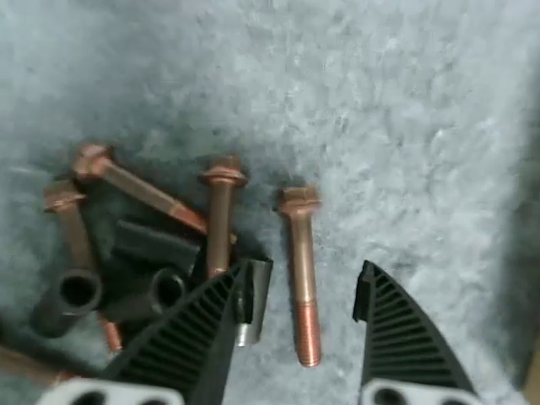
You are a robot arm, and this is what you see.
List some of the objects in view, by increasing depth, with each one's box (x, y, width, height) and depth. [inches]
1. black metal sleeve: [101, 267, 86, 55], 5.5 in
2. black metal sleeve: [30, 269, 72, 69], 5.6 in
3. black metal sleeve: [113, 219, 89, 58], 5.8 in
4. copper flange bolt: [201, 156, 46, 122], 5.9 in
5. copper flange bolt: [0, 346, 77, 40], 5.9 in
6. copper flange bolt: [44, 181, 78, 170], 5.9 in
7. copper flange bolt: [279, 187, 42, 180], 5.9 in
8. copper flange bolt: [73, 144, 135, 91], 5.9 in

